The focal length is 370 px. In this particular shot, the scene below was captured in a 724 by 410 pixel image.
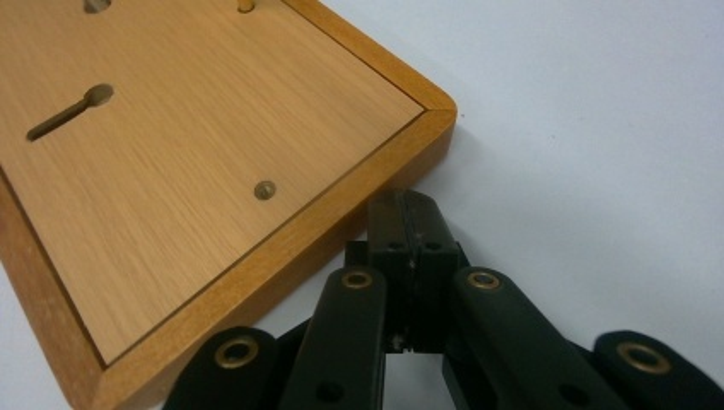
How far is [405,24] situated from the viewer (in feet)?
0.517

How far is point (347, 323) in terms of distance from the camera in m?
0.060

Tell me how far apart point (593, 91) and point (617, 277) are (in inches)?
2.79

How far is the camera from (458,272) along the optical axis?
0.074m

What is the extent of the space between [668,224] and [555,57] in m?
0.074

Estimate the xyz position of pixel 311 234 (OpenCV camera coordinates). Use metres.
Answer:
(-0.013, 0.008, 0.102)

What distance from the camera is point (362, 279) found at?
2.87 inches

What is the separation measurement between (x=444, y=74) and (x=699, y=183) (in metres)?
0.091

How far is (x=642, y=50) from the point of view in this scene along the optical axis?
143 millimetres

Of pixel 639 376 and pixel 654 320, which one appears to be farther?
pixel 654 320

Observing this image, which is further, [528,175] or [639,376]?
[528,175]

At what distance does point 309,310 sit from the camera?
10.5 centimetres

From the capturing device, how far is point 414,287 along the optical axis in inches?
3.01

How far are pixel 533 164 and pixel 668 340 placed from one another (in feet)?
0.201

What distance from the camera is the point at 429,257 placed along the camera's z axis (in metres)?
0.074

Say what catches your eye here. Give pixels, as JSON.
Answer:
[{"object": "small brass screw", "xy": [263, 190]}]

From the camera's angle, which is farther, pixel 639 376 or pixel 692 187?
pixel 692 187

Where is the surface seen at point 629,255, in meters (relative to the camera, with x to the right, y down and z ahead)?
(0.080, 0.015, 0.109)
